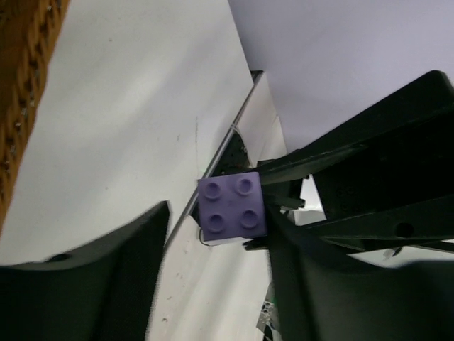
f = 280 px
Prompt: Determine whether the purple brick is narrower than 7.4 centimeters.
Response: Yes.

